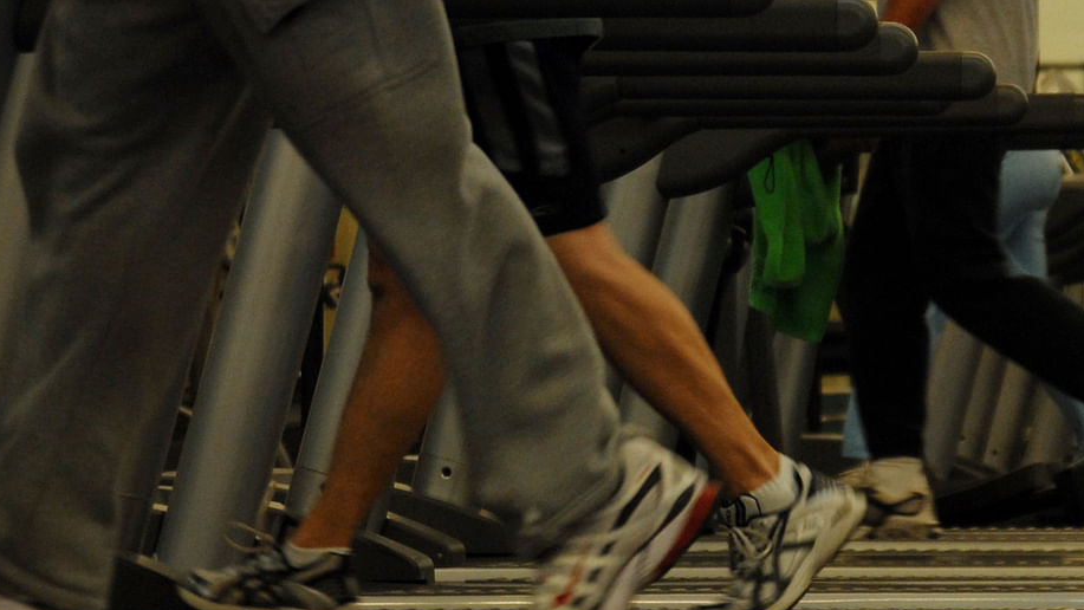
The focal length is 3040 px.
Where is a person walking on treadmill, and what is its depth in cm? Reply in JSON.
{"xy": [623, 326], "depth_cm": 335.5}
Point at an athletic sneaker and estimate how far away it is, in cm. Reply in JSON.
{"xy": [607, 563], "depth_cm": 277.6}
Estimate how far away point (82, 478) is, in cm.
291.6
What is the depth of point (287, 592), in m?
3.432
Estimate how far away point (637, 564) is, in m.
2.813
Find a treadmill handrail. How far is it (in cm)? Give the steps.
Position in the image: (833, 86)
Endpoints: (588, 80), (993, 78)
Span in the image = √((993 - 588)² + (80 - 78)²) = 405 px
Actual span ≈ 57.1 cm
Distance = focal length · actual span / span in the image = 3040 · 57.1 / 405 = 428.6 cm
